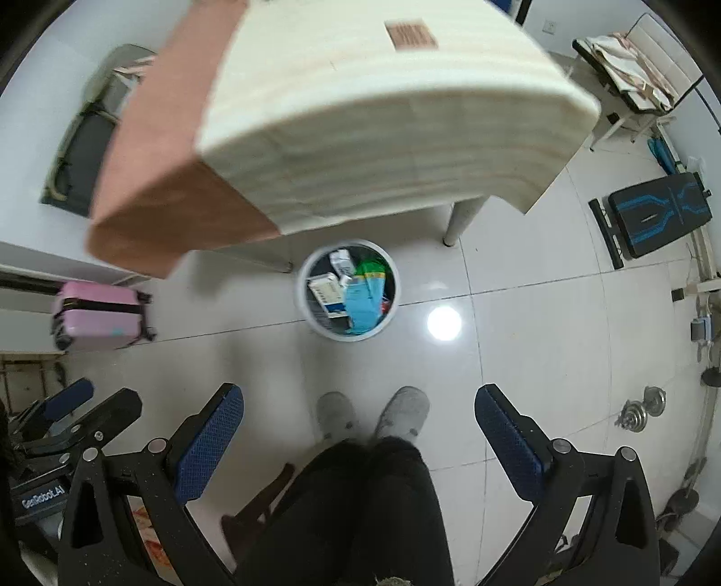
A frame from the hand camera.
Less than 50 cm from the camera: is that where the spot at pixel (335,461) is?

no

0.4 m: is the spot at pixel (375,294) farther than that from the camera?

yes

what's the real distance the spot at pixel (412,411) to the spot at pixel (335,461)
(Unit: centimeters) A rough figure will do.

29 cm

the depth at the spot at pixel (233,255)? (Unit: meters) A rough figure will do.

0.65 m

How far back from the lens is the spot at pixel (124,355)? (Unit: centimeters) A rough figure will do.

108 cm

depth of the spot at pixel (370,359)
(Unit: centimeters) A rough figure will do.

89 cm

